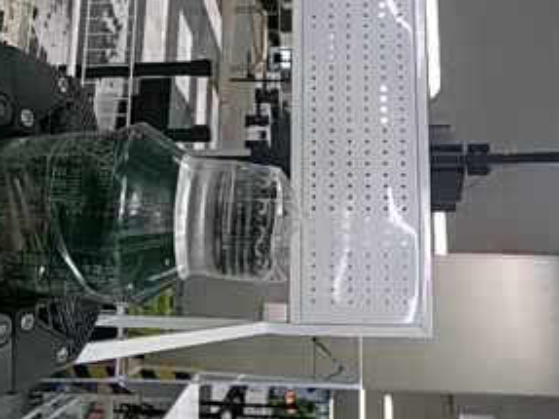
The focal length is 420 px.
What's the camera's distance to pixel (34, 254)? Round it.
5 inches
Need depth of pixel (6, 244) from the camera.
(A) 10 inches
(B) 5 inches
(B) 5 inches
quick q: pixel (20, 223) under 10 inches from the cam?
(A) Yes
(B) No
(A) Yes
